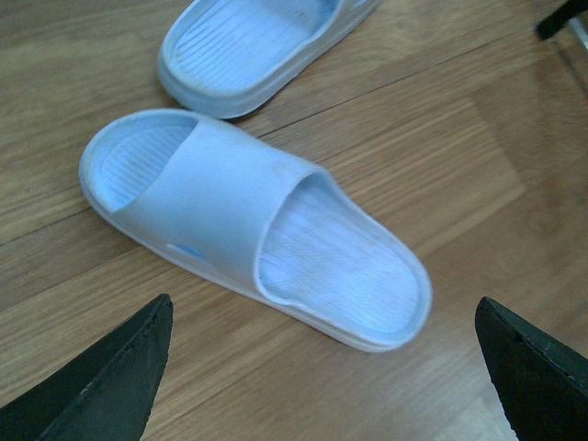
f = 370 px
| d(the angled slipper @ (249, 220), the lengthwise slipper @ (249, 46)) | 149 mm |
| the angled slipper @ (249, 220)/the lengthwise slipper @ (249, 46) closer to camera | The angled slipper |
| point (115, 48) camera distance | 255 mm |
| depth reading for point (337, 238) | 244 mm |
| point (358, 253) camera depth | 248 mm |
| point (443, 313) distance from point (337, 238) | 110 mm |
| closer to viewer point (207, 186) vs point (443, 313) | Point (207, 186) |
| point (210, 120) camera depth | 221 mm |
